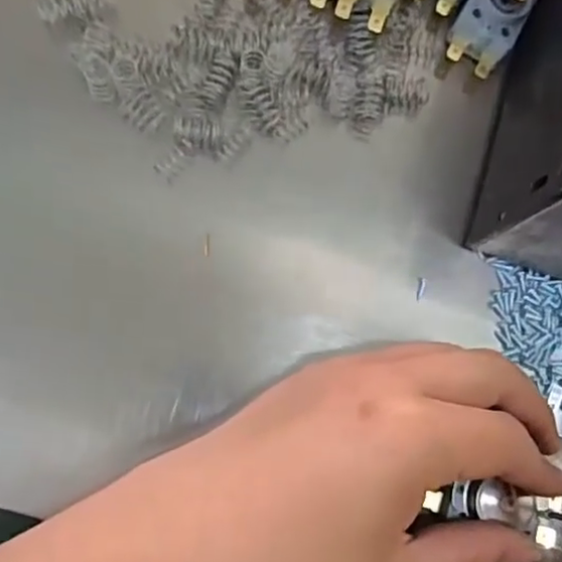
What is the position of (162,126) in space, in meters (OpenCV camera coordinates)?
(-0.047, -0.060, 0.265)

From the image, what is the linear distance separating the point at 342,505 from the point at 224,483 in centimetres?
3.8

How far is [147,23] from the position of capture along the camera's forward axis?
0.921ft

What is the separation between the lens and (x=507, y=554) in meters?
0.21

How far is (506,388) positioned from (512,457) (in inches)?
1.04

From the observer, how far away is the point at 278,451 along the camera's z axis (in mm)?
192

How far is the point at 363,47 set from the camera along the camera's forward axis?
284 mm

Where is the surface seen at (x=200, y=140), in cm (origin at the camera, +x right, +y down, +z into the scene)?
(-3.2, -5.5, 26.4)

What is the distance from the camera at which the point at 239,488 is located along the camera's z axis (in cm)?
18.8

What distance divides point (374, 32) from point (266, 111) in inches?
2.36

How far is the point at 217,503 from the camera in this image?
0.610 feet

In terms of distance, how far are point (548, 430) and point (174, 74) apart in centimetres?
20.2

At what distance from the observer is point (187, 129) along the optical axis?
0.868ft

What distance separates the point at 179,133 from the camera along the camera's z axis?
0.26 metres

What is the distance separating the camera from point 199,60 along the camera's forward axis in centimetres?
27.2

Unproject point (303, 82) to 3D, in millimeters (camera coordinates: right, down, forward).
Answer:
(10, -84, 284)
